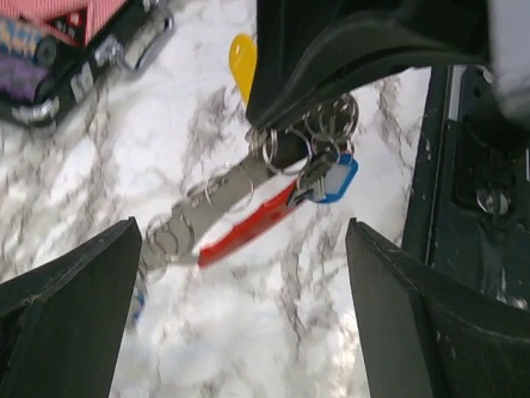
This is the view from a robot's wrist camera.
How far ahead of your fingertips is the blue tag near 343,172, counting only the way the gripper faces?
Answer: 2.8 inches
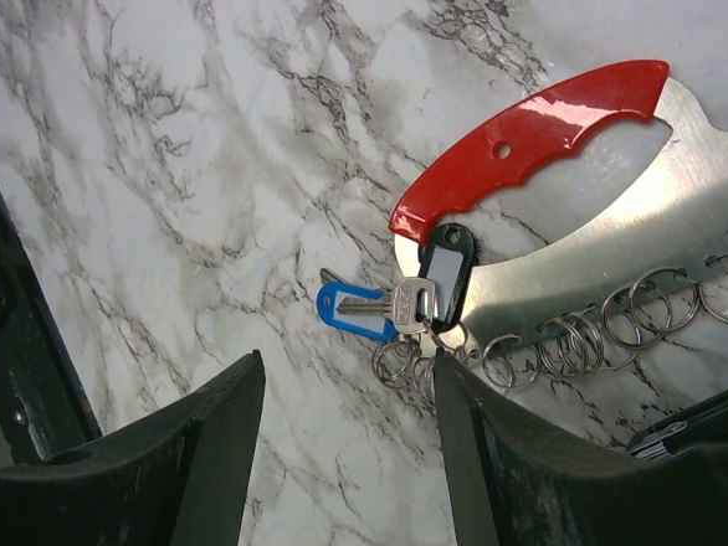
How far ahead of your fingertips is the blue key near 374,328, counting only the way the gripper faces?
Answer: 2.2 inches
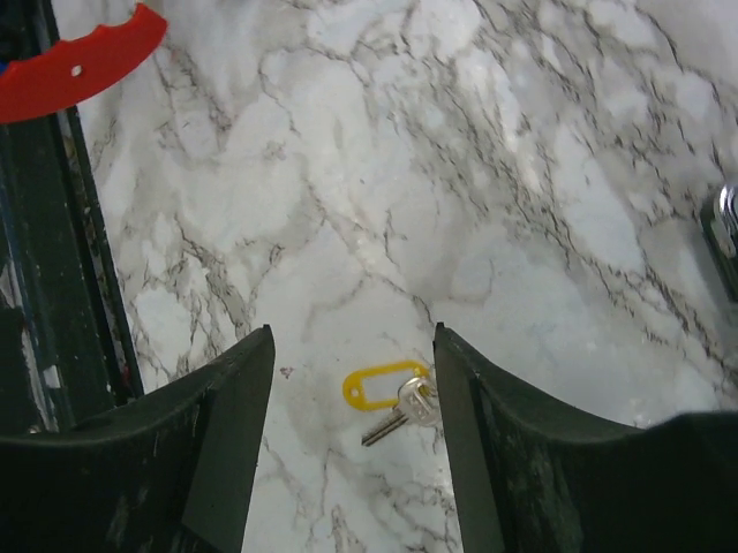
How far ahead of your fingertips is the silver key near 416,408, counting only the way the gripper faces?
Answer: 0.8 inches
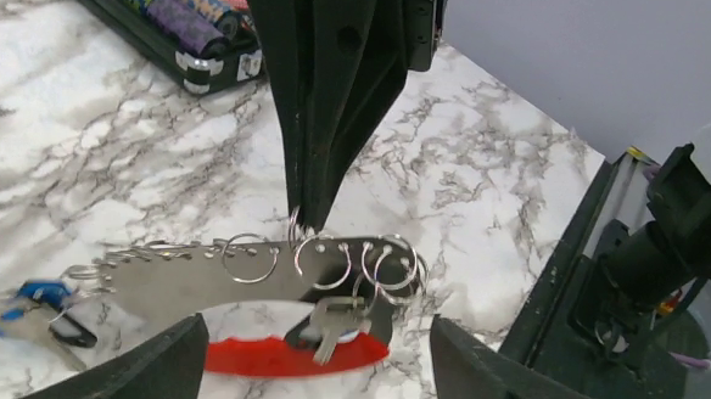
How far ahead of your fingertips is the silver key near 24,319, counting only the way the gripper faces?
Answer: 2.1 inches
